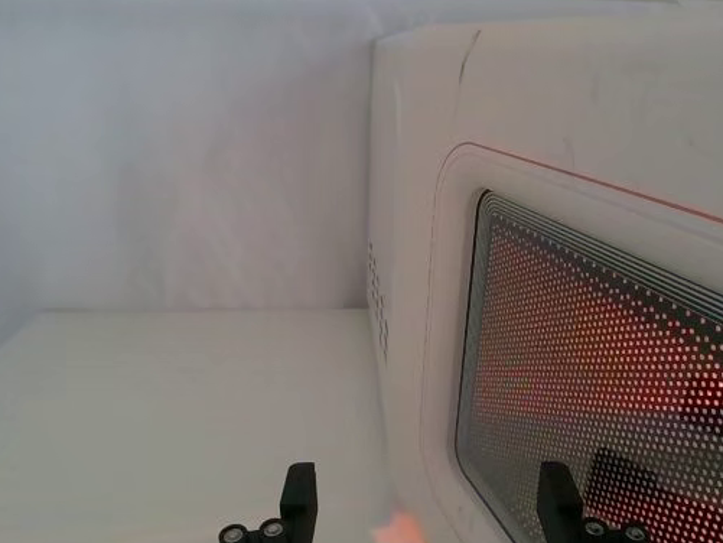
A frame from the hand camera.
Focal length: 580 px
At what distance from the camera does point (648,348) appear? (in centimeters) Roughly 15.2 cm.
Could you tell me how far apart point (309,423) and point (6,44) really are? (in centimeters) It's about 39.2 cm.
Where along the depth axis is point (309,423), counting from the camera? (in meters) Point (309,423) sits about 0.410 m away.
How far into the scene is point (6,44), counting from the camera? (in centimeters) Close to 48.2 cm.
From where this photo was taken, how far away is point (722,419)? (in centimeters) Looks like 12.3 cm.
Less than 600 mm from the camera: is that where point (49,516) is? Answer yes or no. Yes.
